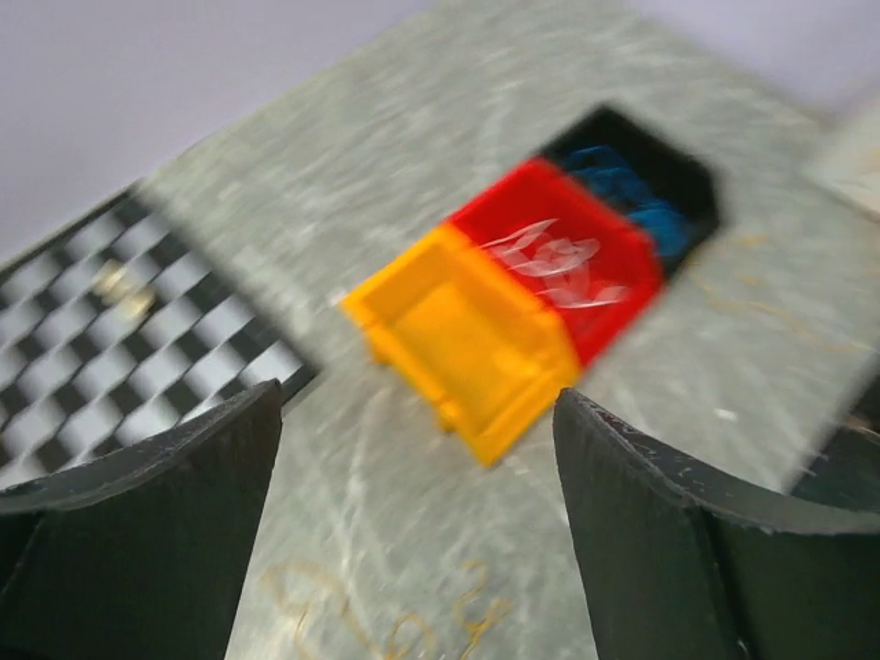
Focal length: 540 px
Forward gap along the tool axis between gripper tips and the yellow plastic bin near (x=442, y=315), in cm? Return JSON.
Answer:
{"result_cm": 27.3}
